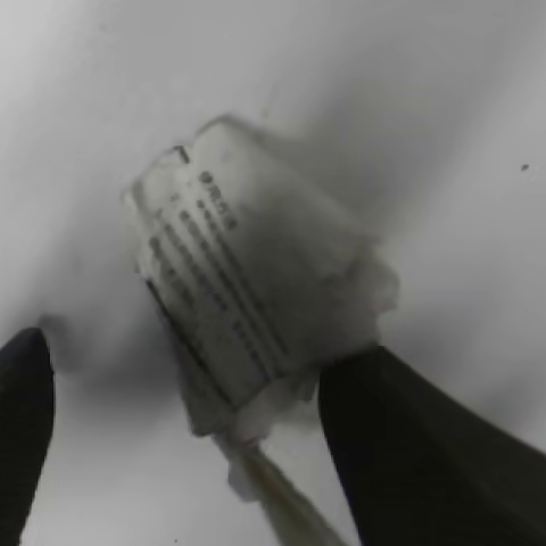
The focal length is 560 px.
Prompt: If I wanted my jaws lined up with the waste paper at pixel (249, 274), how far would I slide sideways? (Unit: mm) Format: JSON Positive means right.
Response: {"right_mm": 10}

